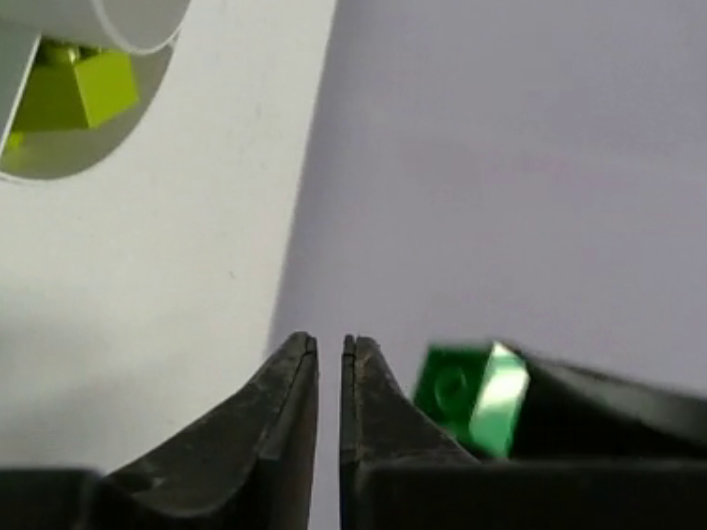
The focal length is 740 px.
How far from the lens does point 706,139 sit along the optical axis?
2.546 ft

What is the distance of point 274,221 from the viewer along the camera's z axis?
74.8 centimetres

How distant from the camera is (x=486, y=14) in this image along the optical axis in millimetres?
817

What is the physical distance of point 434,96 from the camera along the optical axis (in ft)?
2.733

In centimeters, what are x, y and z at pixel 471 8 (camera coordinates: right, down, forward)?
(13.2, -28.7, 82.0)

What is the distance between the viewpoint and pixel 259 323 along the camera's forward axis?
781mm

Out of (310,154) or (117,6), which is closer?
(117,6)

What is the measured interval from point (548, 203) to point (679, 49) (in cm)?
21.1

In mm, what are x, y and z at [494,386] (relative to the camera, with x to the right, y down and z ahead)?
(45, 39, 237)

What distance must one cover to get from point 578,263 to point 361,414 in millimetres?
753

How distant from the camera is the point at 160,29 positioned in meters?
0.227

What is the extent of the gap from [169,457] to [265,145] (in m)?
0.608

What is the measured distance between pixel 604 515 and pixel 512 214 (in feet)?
2.654

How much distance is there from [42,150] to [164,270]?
0.963 feet

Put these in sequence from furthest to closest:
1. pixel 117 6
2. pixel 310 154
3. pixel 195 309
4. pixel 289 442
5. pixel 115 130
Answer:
pixel 310 154 > pixel 195 309 > pixel 115 130 > pixel 117 6 > pixel 289 442

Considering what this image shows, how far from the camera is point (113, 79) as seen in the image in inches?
9.11

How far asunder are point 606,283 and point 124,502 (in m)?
0.817

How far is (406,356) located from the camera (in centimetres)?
85.3

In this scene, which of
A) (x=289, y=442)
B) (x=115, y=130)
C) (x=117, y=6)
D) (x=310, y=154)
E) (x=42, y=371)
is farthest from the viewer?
(x=310, y=154)

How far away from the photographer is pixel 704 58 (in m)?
0.773

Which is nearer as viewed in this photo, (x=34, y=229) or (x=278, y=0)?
(x=34, y=229)

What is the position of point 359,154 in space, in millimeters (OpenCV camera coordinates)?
(7, -128, 853)

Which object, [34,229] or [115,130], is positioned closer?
[115,130]
